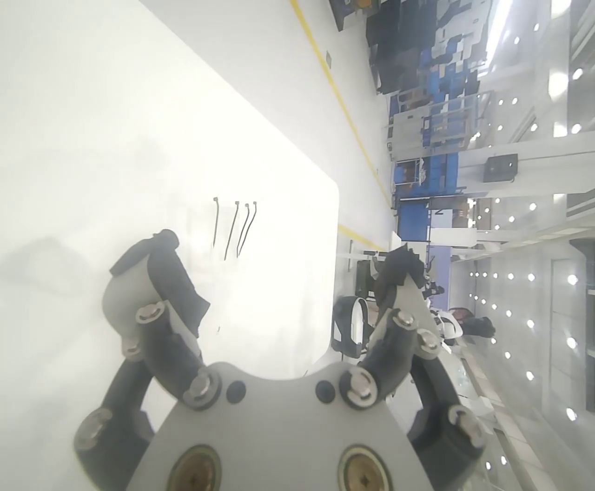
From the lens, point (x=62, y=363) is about 18.3 centimetres away.
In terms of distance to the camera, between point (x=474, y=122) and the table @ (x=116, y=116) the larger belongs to point (x=474, y=122).
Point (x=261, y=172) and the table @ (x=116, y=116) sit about 22.7 centimetres from each other.
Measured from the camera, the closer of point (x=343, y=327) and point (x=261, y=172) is point (x=261, y=172).
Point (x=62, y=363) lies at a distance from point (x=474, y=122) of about 575.4 centimetres.
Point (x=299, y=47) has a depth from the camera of 163.0 centimetres.
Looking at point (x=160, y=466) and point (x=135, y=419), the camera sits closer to point (x=160, y=466).
